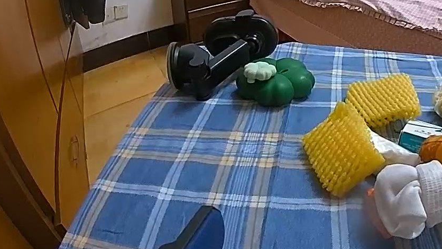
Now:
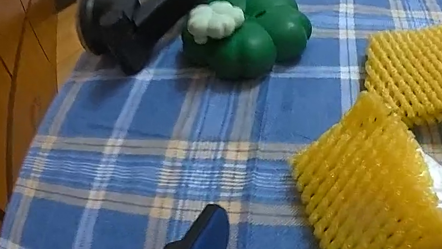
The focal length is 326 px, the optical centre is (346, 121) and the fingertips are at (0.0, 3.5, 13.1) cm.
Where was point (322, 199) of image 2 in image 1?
[317, 151]
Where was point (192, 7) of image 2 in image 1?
[243, 64]
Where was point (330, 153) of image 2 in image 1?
[321, 130]
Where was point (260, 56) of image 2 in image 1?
[285, 93]
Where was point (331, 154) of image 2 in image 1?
[322, 131]
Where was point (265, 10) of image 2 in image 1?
[287, 69]
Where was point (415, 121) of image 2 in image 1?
[371, 124]
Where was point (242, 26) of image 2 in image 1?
[275, 76]
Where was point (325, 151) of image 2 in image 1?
[319, 130]
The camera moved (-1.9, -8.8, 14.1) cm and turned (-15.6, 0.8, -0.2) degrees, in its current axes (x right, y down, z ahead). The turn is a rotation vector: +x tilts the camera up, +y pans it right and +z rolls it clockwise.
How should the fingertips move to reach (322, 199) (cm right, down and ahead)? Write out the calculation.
Match in image 1: (317, 151)
Lens distortion: small
Without the rotation = (317, 151) rotated by (15.6, -0.8, 0.2) degrees = (312, 61)
Disparity in y = 61 - 199 = -138 px
Pixels from centre = 61 - 121 = -60 px
Depth = (focal length * move down - pixels from centre * move ahead) / disparity = (326 * (-8.8) - (-60) * 14.1) / (-138) = (-2868.8 - (-846)) / (-138) = -2022.8 / (-138) = 14.7 cm
Right of the camera = (x - centre x) * depth / focal length = (322 - 346) * 14.7 / 326 = -1.1 cm
Down from the camera = (y - centre y) * depth / focal length = (199 - 121) * 14.7 / 326 = 3.5 cm
Offset = (right, down, depth) - fingertips = (-1.1, 3.5, 14.7) - (0.0, 3.5, 13.1) = (-1.1, 0.0, 1.6) cm
Between the fingers? maybe
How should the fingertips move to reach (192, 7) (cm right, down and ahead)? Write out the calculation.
Match in image 1: (243, 64)
Lens distortion: too large to triangulate
Estimated depth ~ 23.0 cm
Right of the camera ~ -12.4 cm
Down from the camera ~ -9.1 cm
Offset = (right, down, depth) - fingertips = (-12.4, -9.1, 23.0) - (0.0, 3.5, 13.1) = (-12.4, -12.6, 9.9) cm
Between the fingers? no
